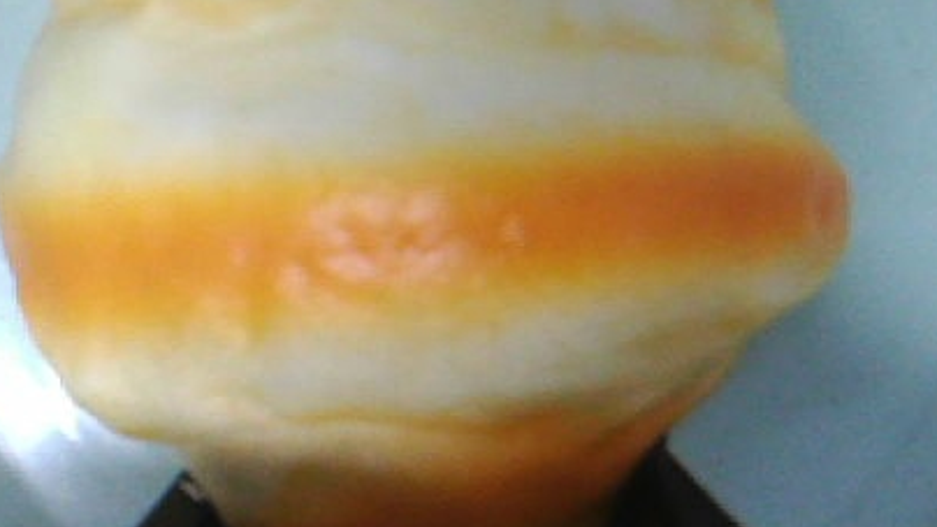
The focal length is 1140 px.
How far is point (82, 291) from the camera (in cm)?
8.5
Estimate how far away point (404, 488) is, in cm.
8.6
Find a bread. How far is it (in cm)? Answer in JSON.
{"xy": [409, 177], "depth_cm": 7.8}
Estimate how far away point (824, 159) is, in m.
0.100
